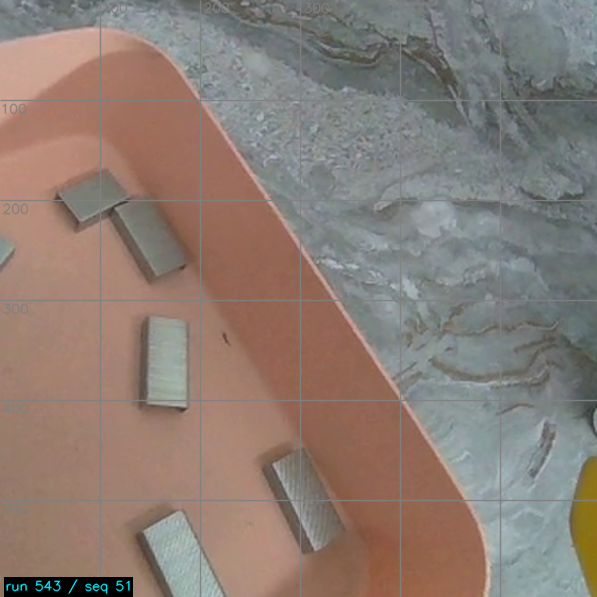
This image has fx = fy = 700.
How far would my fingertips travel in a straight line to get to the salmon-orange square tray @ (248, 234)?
111 millimeters
